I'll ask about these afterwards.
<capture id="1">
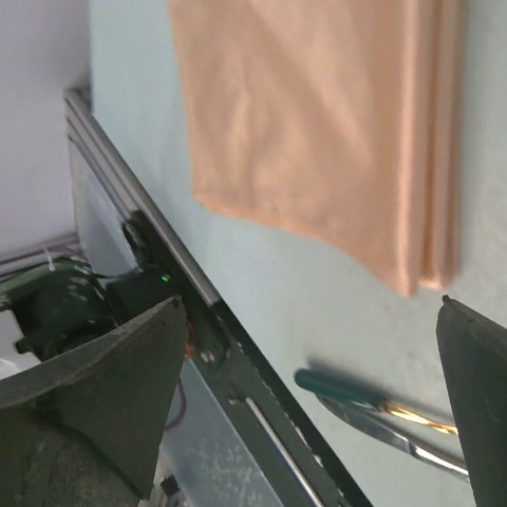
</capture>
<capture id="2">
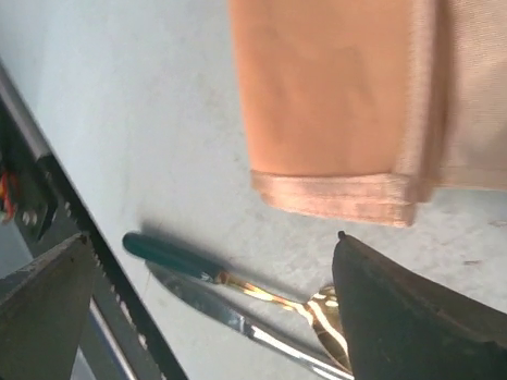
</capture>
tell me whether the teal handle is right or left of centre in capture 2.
left
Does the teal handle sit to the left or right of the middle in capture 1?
right
